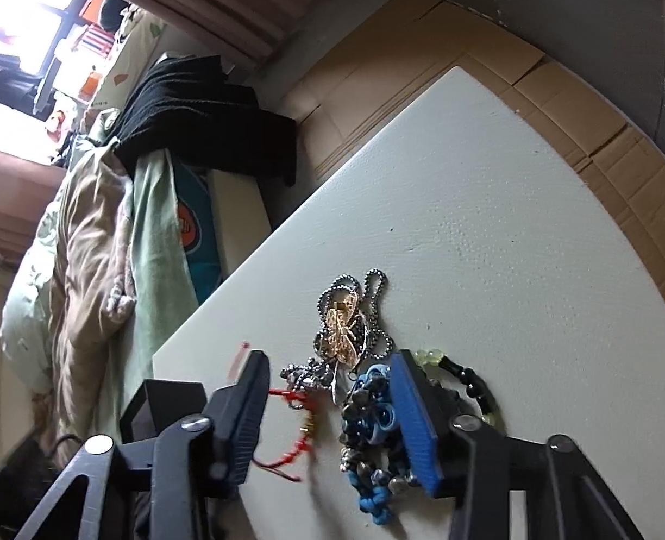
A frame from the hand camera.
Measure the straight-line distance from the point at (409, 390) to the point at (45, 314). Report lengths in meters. about 1.390 m
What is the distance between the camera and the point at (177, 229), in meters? about 0.560 m
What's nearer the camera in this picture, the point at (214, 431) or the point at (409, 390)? the point at (214, 431)
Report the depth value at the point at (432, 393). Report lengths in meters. about 0.094 m
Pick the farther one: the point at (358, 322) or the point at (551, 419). the point at (358, 322)
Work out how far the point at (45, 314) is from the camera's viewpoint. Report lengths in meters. about 0.920 m
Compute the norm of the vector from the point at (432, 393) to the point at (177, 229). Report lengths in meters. about 0.571 m
